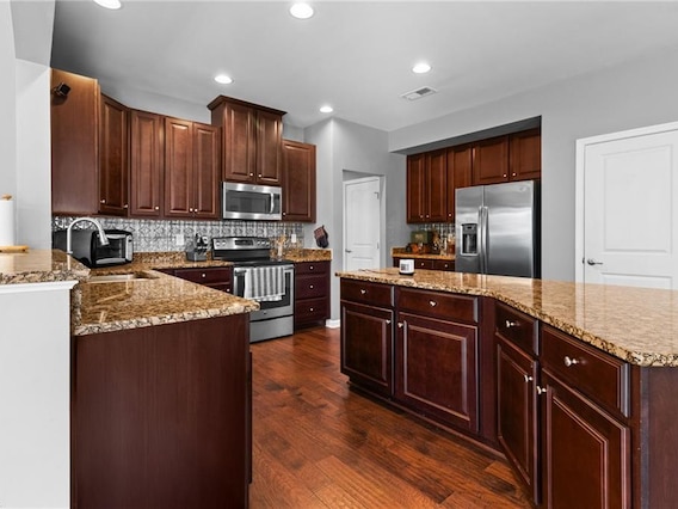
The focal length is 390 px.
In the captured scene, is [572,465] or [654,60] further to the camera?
[654,60]

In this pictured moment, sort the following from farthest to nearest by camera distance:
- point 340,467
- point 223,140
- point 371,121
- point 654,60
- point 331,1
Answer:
point 371,121 → point 223,140 → point 654,60 → point 331,1 → point 340,467

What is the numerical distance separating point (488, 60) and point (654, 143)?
58.1 inches

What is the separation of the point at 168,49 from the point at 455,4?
2123 millimetres

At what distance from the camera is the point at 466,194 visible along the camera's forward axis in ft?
14.7

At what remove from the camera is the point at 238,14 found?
2.53 m

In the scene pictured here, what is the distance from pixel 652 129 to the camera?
307 centimetres

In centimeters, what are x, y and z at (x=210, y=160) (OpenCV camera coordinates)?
(-137, -100, 413)

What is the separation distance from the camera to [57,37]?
110 inches

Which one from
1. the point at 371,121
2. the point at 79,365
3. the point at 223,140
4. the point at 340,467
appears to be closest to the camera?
the point at 79,365

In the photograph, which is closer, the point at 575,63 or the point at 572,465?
the point at 572,465

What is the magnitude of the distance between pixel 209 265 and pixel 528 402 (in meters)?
3.03

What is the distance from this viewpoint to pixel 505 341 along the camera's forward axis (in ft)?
5.77

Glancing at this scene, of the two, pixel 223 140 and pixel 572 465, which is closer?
pixel 572 465

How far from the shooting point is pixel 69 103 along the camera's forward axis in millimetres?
2915

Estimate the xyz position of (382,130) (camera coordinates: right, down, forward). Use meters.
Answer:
(0.59, -1.68, 5.26)

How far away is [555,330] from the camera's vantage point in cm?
131

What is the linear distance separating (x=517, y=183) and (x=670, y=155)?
4.04 feet

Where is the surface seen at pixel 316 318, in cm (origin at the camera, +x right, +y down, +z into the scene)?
(-27, 78, 469)

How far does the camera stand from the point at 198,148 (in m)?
4.05

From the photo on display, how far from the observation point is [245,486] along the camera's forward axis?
139 cm

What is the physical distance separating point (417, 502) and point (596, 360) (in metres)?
0.99

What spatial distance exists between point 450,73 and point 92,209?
3.21m
